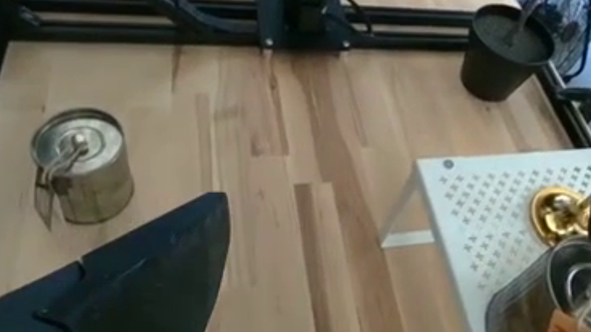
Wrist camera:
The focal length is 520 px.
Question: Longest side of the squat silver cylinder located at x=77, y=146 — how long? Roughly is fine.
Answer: 0.11 m.

